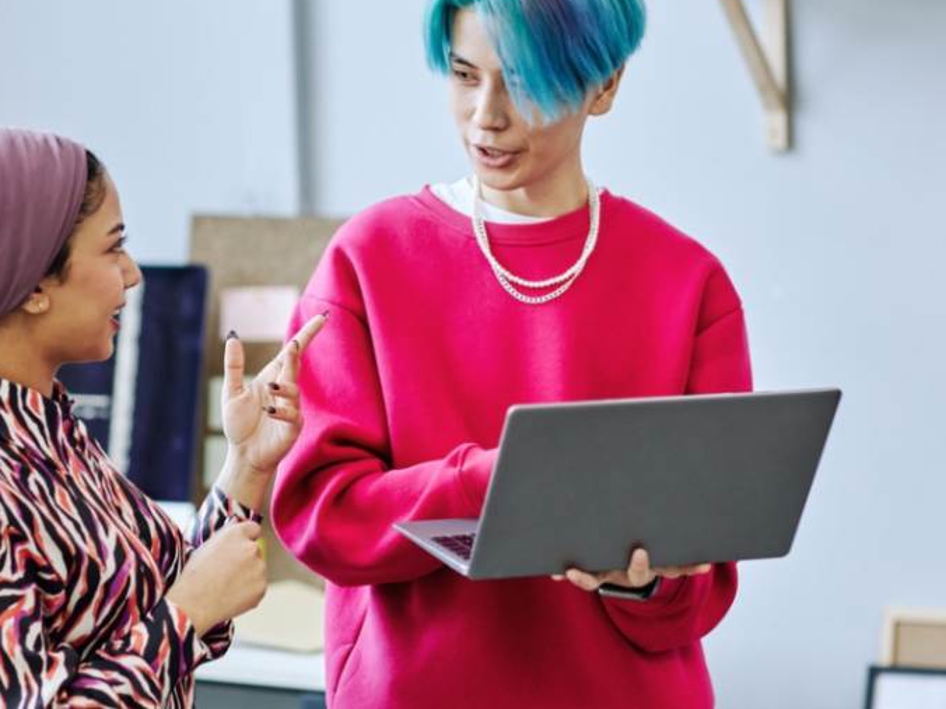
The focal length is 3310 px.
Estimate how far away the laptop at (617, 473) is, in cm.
292.9
